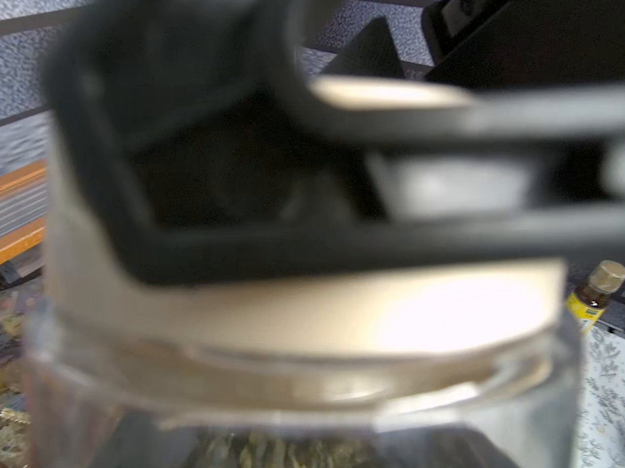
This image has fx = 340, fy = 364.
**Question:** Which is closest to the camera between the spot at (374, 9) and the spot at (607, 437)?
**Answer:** The spot at (607, 437).

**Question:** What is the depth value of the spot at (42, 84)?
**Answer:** 39.1 cm.

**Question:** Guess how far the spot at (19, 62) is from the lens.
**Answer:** 36.7 cm.

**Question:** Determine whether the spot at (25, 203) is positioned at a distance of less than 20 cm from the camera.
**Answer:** No.

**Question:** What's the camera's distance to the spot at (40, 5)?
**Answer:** 36.5 cm.

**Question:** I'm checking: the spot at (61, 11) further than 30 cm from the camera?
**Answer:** Yes.

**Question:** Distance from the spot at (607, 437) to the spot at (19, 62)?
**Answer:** 81.8 cm.

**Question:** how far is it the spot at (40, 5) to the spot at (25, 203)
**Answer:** 24.7 cm.

